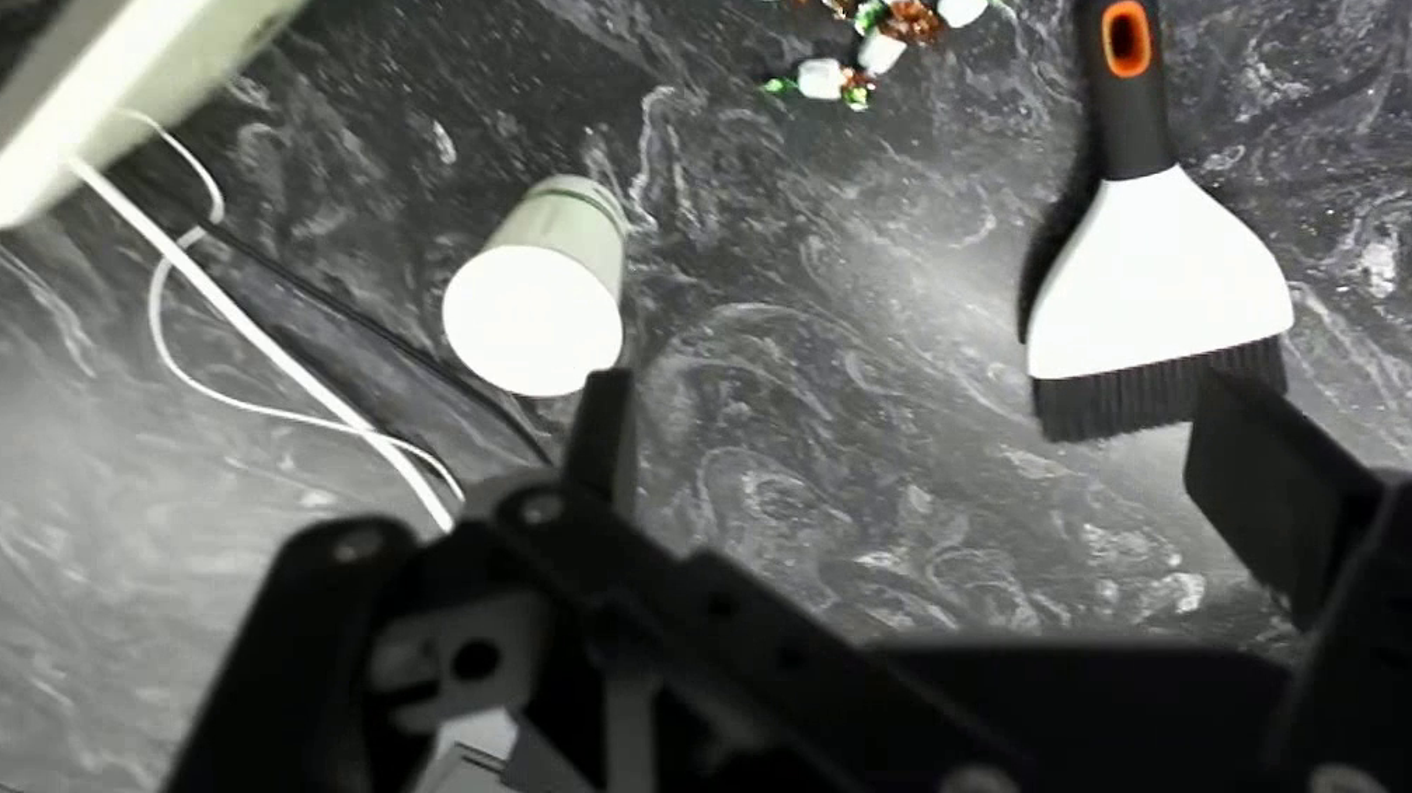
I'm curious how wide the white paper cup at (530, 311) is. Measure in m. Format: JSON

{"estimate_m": 0.082}

